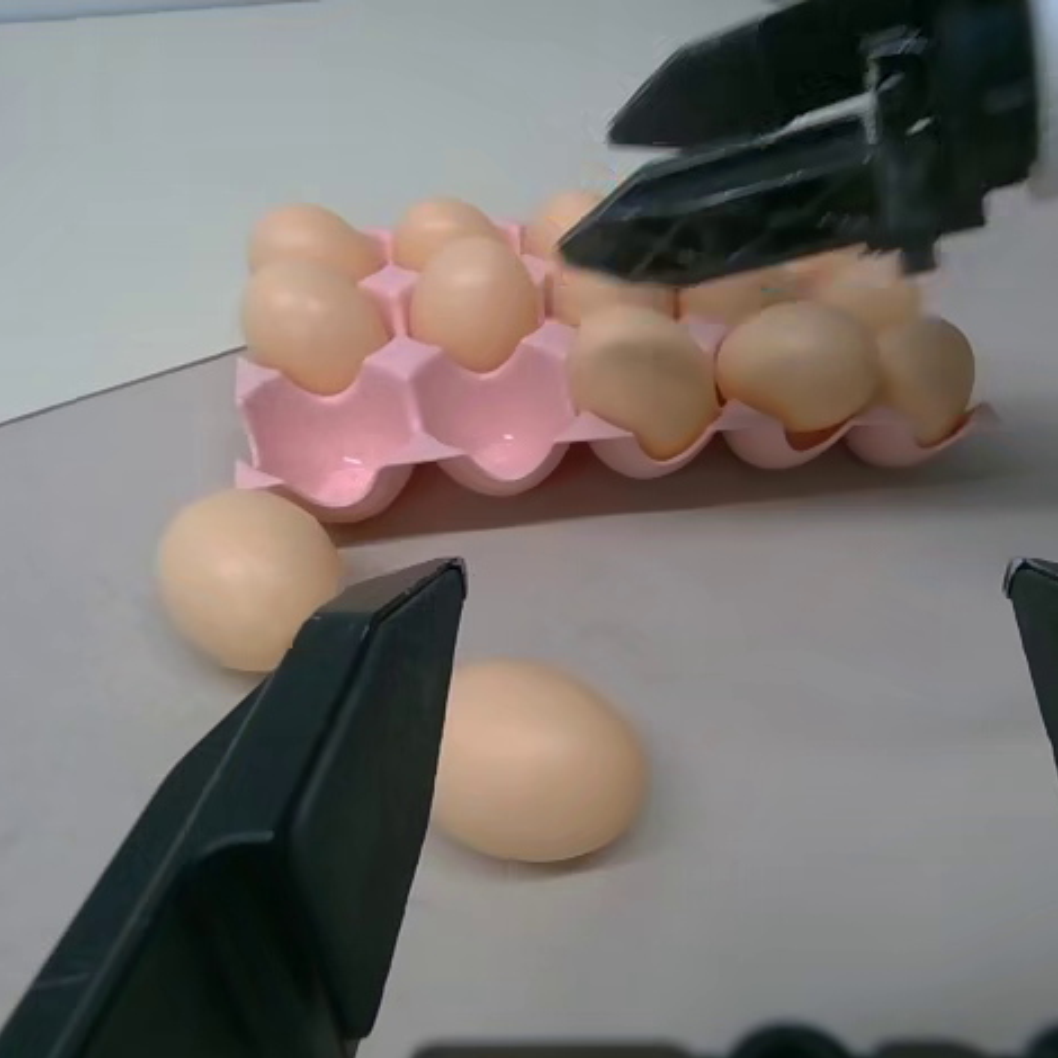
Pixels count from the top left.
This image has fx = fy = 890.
1. Which half of the frame is the worse place to drop a tool that must not touch the plain pink egg carton at (341, 451), right or left? Return JSON.
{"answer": "left"}
2. To tow the plain pink egg carton at (341, 451) closer to the centre of the photo, which side of it should the rope be tied to, left or right? Return JSON.
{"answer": "right"}
